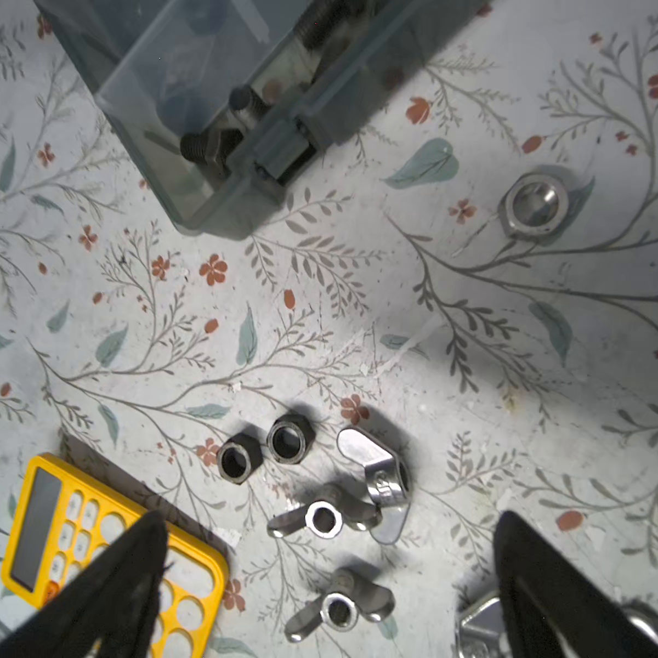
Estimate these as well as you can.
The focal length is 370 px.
The left/right displacement of the yellow calculator located at (71, 517) relative to the tool tip is 0.149 m to the left.
The black hex nut located at (238, 455) lies roughly 0.119 m from the fingertips.
Along the gripper's pointing direction, the yellow calculator located at (71, 517) lies ahead of the fingertips by 0.084 m.
